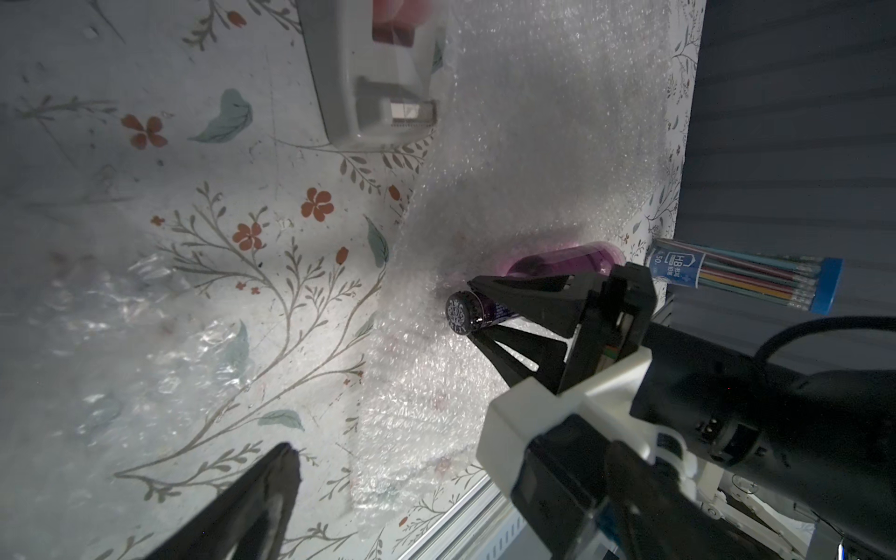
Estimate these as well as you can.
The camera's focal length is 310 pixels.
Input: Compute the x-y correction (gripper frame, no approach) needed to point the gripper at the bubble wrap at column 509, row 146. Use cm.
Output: 5.1cm to the right; 6.3cm up
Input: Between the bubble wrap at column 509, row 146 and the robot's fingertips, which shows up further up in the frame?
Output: the bubble wrap at column 509, row 146
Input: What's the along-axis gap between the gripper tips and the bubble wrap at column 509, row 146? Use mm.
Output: 212mm
